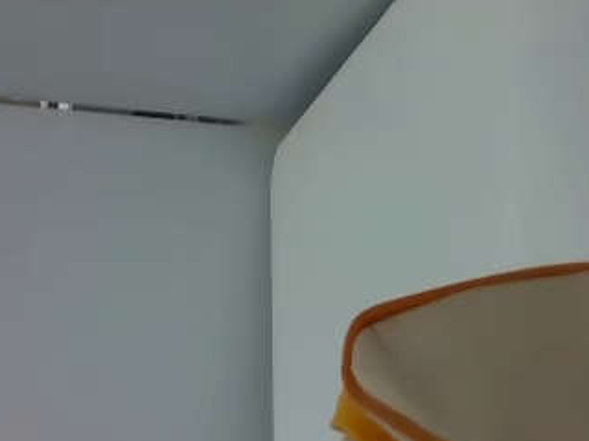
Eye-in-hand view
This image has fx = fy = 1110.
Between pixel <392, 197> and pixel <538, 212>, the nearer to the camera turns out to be pixel <538, 212>.
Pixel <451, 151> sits 21.6 in from the camera.
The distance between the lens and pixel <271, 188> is 35.4 in.
